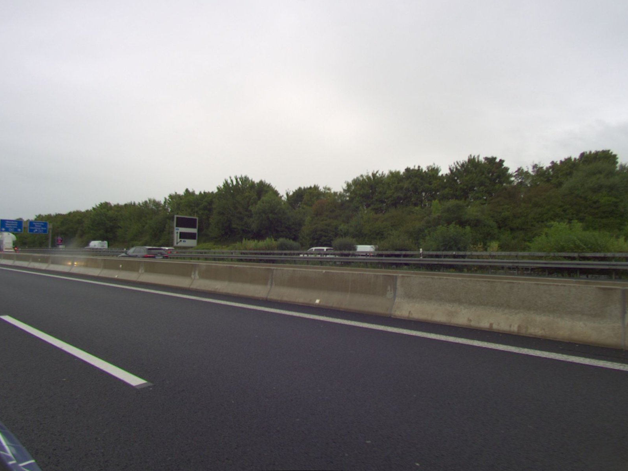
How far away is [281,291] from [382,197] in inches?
1957

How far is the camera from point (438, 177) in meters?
56.2

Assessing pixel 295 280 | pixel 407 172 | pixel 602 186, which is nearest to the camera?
pixel 295 280

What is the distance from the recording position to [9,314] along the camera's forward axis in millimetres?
8077

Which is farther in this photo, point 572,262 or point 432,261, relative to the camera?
point 432,261

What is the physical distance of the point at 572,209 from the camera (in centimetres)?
4006

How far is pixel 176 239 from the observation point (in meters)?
73.0

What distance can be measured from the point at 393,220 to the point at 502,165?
14694mm

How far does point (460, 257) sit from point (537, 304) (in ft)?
61.2

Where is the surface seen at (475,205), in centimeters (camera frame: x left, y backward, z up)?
(-1891, -4629, 339)

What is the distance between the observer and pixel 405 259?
89.4 ft

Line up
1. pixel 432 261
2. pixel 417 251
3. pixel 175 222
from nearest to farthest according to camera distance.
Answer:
pixel 432 261, pixel 417 251, pixel 175 222

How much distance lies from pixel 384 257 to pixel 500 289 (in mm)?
19559

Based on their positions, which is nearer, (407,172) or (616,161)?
(616,161)

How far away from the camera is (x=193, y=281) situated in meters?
12.2

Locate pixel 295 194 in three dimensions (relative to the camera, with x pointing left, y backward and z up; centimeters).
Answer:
(344, -7398, 748)

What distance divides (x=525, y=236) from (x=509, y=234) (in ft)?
4.75

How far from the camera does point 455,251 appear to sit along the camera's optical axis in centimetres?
2372

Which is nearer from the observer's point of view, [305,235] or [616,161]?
[616,161]

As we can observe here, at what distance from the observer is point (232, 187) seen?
237 ft

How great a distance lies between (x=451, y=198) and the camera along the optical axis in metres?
51.6

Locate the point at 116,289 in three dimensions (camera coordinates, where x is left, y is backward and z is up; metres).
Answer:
(6.27, -12.30, -1.68)

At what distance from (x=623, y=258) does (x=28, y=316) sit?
23126mm
